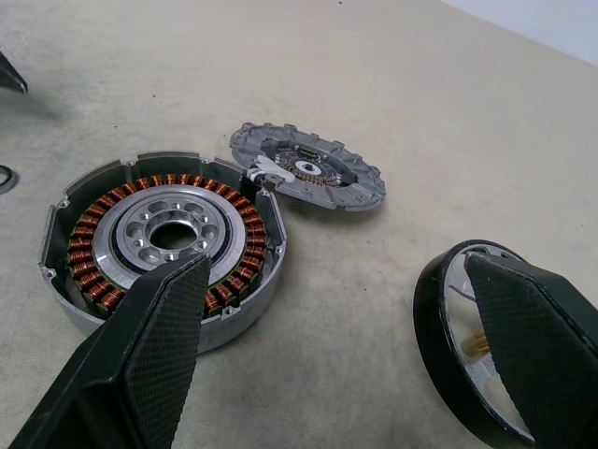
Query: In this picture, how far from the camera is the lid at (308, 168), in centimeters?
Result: 20.7 centimeters.
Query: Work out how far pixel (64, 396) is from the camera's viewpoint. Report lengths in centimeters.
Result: 5.2 centimeters.
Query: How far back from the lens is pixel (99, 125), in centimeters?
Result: 22.0 centimeters.
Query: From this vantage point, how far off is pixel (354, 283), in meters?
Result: 0.178 meters.
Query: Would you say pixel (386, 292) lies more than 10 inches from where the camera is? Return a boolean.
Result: False
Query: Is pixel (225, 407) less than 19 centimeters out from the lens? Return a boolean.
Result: True
